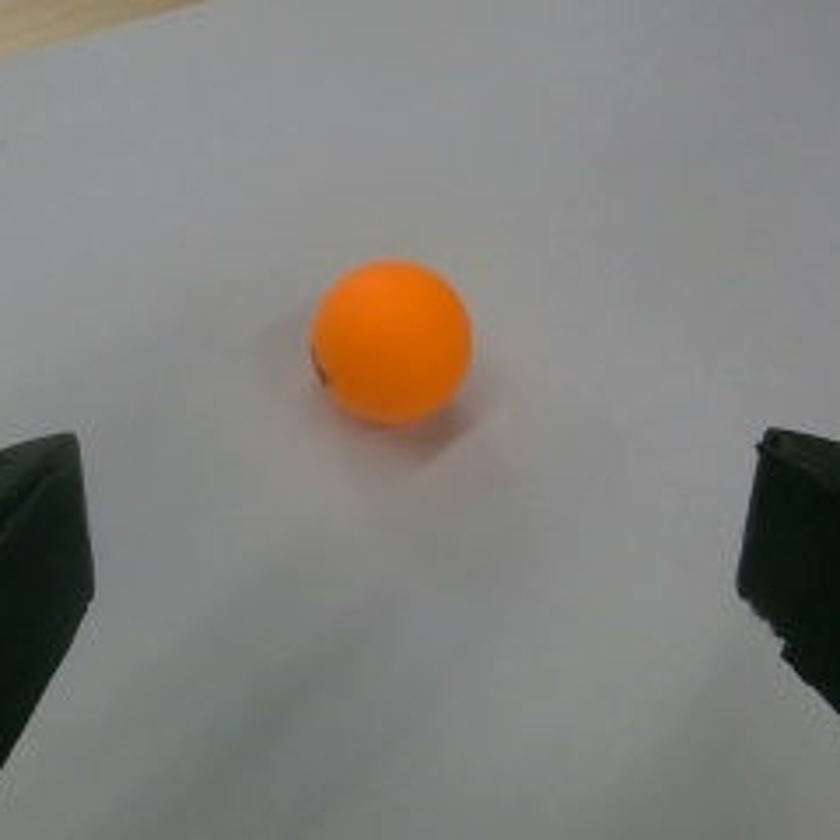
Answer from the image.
Input: What's the minimum gripper opening that fits around the orange ball? In inches, please.
Output: 1.5 inches
